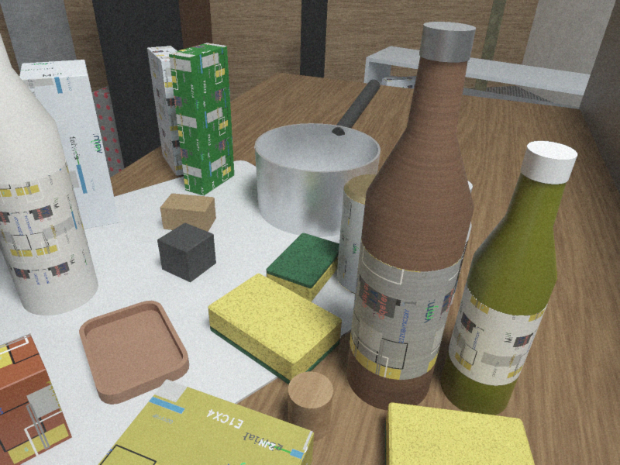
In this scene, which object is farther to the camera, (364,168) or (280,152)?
(280,152)

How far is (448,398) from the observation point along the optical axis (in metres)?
0.422

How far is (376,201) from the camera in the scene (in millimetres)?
327

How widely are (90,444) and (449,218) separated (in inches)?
12.61

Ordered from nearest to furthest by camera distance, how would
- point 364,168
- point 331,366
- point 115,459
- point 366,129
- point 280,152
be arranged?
point 115,459, point 331,366, point 364,168, point 280,152, point 366,129

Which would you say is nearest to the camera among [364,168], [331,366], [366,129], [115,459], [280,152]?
[115,459]

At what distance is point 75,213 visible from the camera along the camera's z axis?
47.1cm

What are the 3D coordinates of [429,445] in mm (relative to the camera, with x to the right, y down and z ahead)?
(89, 157, 354)

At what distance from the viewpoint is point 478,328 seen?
14.45 inches

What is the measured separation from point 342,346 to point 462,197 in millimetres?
218

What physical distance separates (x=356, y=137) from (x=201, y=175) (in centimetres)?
23.4

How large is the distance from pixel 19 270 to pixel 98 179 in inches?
6.94

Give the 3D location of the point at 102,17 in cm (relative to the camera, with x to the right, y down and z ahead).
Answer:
(-73.6, -76.4, 170.0)

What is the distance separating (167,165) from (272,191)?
275 millimetres

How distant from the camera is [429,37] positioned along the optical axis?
27.6cm

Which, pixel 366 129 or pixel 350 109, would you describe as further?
pixel 366 129

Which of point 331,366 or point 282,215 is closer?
point 331,366

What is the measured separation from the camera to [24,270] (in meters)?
0.459

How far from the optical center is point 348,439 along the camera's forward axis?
1.268 feet

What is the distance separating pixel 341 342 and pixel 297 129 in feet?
1.185

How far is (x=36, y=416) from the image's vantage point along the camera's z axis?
0.346 meters

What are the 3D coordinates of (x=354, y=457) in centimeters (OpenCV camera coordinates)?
(3.5, 17.6, 37.3)

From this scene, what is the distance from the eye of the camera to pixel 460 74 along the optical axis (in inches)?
11.16
